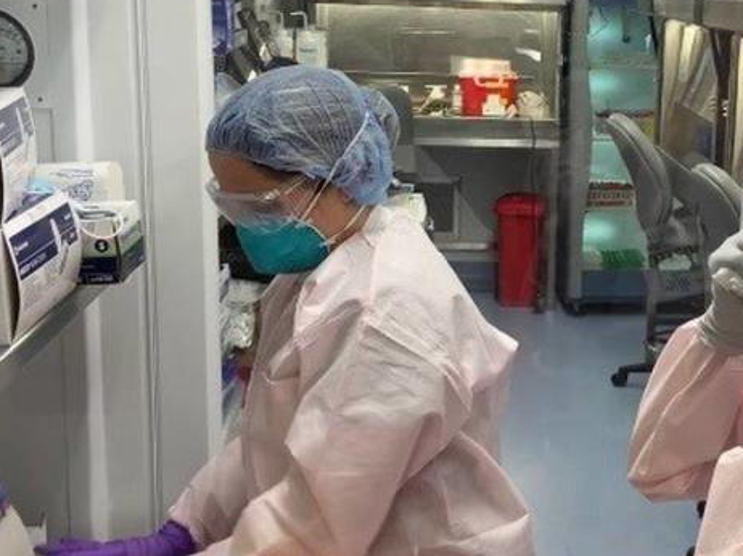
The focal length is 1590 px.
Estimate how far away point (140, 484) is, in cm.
208.5
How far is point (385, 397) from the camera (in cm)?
165.0
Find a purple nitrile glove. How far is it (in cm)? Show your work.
Pixel: (129, 548)
Opposite edges: (36, 551), (195, 545)
Apparent span = sqrt((195 - 36)^2 + (551 - 545)^2) = 159 px
True span ≈ 19.4 cm
Depth = focal length * true span / apparent span = 1590 * 19.4 / 159 = 194.0 cm
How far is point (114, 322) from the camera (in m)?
2.02
